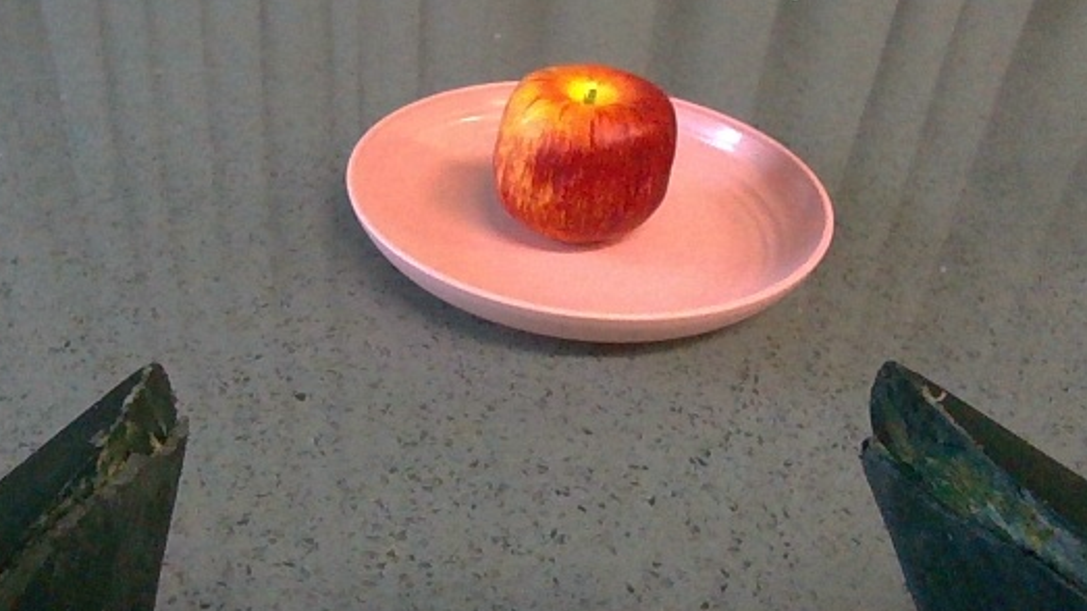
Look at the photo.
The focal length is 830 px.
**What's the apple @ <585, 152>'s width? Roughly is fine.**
7cm

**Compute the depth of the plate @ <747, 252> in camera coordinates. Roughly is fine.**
33cm

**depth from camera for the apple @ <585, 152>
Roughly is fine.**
30cm

